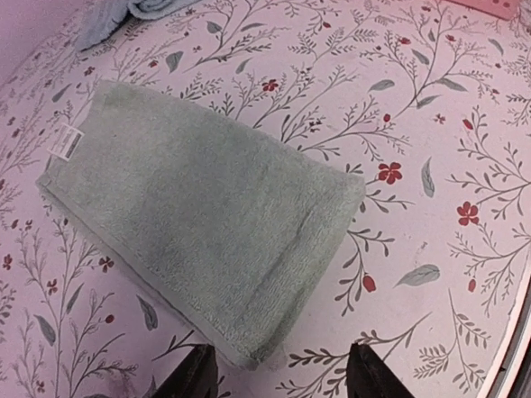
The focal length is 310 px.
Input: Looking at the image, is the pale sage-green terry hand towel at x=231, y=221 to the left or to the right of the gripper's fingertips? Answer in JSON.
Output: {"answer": "left"}
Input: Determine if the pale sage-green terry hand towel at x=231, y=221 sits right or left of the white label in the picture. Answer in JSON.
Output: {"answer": "right"}
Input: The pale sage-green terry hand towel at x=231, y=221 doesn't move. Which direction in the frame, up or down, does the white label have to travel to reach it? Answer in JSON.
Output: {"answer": "down"}
